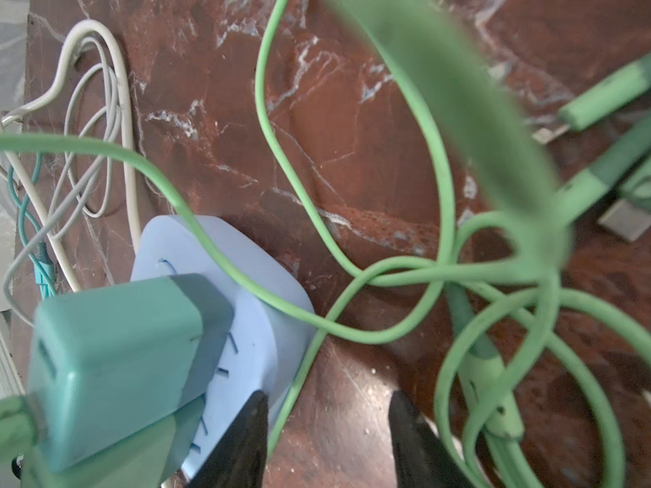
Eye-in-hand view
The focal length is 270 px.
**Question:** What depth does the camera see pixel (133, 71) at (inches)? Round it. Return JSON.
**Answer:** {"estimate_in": 7}

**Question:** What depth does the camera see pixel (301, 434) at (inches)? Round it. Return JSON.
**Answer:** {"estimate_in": 5}

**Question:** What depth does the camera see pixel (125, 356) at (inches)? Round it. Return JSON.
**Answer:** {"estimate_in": 3}

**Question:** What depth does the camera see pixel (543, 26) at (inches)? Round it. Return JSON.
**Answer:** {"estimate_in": 3}

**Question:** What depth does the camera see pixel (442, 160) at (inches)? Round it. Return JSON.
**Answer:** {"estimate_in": 3}

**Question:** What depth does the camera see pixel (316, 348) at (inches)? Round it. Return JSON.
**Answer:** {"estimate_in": 4}

